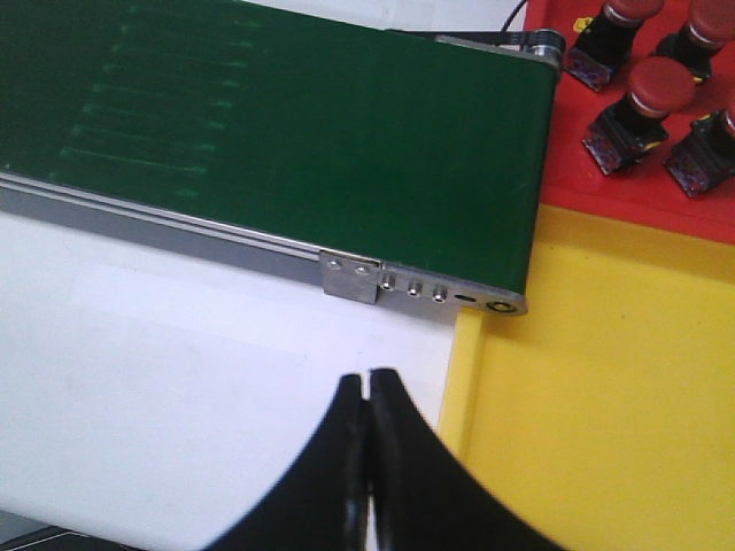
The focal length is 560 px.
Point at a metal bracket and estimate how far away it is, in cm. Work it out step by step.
Position in the image: (348, 276)
Opposite edges: (320, 271), (376, 283)
Apparent span = sqrt((376 - 320)**2 + (283 - 271)**2) = 57 px
Physical span ~ 3.4 cm
Depth = focal length * physical span / apparent span = 560 * 3.4 / 57 = 33.4 cm
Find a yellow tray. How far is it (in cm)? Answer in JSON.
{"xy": [590, 404], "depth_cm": 34.0}
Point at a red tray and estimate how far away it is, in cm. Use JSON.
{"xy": [641, 194], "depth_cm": 39.1}
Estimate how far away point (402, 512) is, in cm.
6.8
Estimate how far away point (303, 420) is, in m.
0.336
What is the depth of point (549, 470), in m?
0.326
